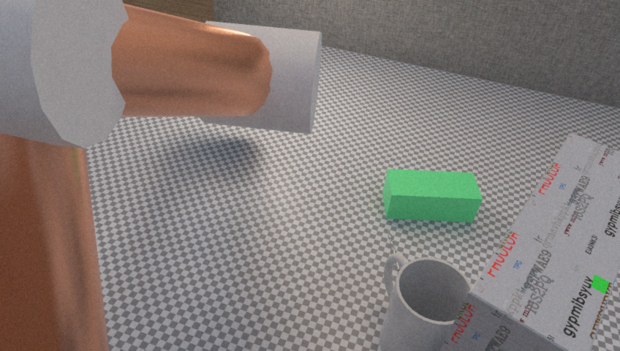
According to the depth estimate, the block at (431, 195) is 64cm from the camera.
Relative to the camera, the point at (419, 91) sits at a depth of 94cm.
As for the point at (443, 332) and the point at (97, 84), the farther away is the point at (443, 332).
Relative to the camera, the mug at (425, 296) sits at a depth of 52cm.
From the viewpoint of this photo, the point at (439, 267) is 49cm away.
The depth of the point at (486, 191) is 73cm.
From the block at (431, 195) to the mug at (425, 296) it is 17cm.
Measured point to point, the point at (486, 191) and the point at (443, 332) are 35cm apart.
